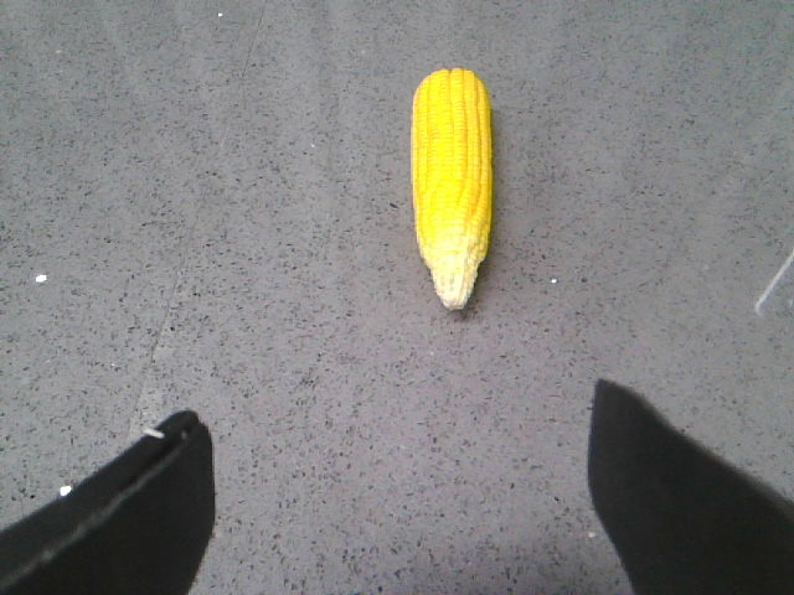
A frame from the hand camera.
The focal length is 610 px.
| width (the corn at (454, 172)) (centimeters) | 4.6 |
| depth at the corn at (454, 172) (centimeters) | 34.5 |
